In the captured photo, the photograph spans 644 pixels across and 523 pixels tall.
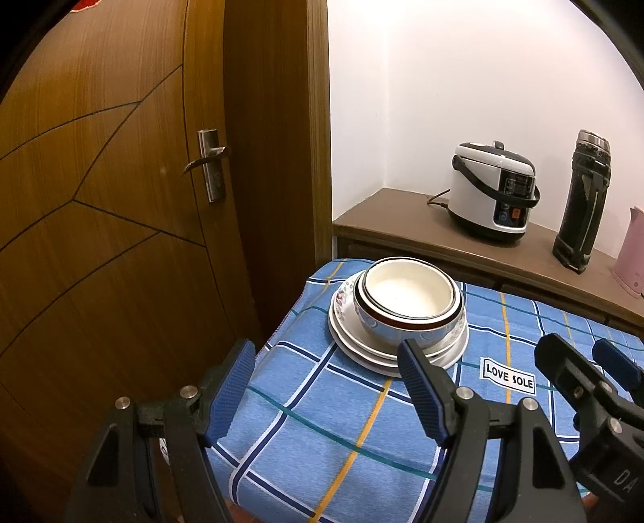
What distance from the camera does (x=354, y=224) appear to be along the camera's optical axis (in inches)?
20.23

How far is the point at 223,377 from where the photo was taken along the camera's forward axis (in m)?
0.082

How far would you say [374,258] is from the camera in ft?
1.705

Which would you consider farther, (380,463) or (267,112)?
(267,112)

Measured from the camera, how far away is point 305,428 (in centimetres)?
20.9

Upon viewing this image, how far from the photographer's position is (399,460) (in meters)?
0.174

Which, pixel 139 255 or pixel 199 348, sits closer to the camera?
pixel 139 255

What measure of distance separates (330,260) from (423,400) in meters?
0.470

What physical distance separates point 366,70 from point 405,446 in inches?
29.26

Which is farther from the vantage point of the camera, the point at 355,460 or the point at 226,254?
the point at 226,254

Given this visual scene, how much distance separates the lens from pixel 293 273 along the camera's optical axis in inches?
21.44

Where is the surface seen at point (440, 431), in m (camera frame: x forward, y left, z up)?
(0.061, -0.037, -0.049)

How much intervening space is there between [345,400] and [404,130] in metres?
0.784

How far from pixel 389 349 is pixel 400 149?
0.710m

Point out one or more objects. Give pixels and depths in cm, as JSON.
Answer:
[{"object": "blue checked tablecloth", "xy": [322, 435], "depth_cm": 20.3}, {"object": "wooden door", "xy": [121, 181], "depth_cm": 27.3}, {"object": "metal handle", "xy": [209, 161], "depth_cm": 38.4}]

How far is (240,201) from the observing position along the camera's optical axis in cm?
51.2

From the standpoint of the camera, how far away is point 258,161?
0.436m

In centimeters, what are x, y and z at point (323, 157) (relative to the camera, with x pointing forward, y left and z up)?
(40.4, 0.3, 21.2)
